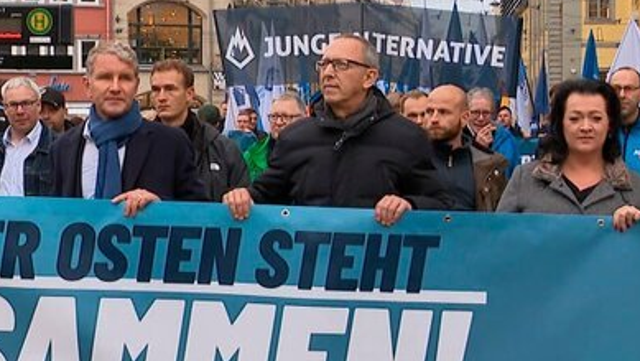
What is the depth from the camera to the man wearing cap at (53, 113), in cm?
861.7
